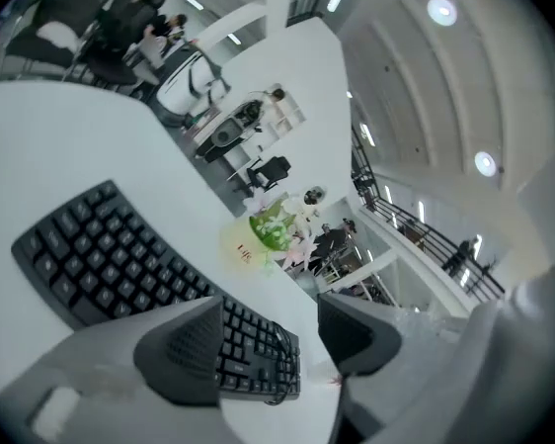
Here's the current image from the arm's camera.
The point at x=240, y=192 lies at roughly 2.65 metres from the camera.
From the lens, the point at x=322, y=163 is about 2.89 metres away.
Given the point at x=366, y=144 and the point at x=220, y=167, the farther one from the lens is the point at x=366, y=144.
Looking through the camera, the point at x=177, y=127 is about 1.70 metres away.
